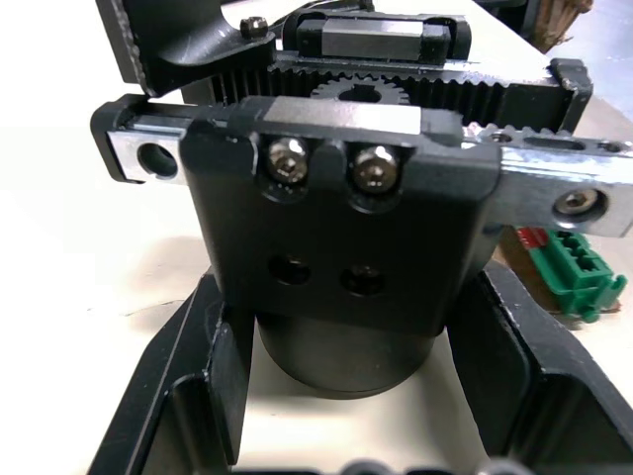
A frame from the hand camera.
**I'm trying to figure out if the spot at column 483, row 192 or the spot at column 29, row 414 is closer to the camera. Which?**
the spot at column 483, row 192

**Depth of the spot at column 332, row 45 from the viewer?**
2.9 inches

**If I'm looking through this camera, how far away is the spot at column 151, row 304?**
4.2 inches

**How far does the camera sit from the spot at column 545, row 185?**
2.2 inches

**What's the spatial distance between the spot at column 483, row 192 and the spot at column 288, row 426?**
2.5 inches

